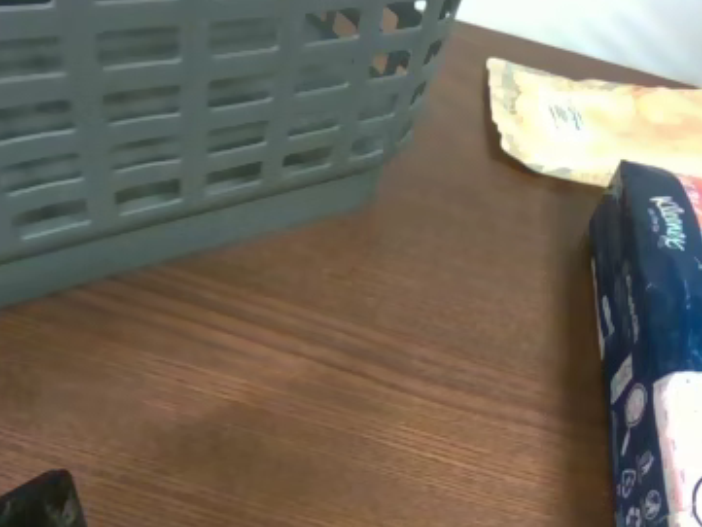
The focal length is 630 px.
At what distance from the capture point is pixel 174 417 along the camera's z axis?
253 millimetres

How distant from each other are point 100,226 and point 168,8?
10.1 centimetres

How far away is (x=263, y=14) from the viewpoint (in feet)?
0.74

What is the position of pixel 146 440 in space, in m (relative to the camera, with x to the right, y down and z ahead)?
(-0.076, 0.067, 0.245)

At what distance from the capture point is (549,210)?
1.262 feet

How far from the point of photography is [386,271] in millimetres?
328

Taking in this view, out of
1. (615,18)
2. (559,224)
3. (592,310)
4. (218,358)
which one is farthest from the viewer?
(615,18)

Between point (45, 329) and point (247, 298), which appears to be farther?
point (247, 298)

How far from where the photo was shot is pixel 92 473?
0.766ft

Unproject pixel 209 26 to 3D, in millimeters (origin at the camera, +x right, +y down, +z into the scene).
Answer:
(-47, -80, 218)

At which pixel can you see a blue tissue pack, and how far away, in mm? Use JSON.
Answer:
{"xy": [687, 391], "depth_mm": 224}

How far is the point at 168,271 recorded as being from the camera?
0.31 m

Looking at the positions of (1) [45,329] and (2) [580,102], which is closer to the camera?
(1) [45,329]

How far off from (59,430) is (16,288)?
6.8 cm

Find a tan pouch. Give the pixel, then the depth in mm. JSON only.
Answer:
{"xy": [629, 119], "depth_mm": 460}

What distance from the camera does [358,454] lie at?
0.823 feet

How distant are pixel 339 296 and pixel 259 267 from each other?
42 millimetres

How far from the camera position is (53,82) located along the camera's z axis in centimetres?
20.8

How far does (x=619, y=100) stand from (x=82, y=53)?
40.8 centimetres
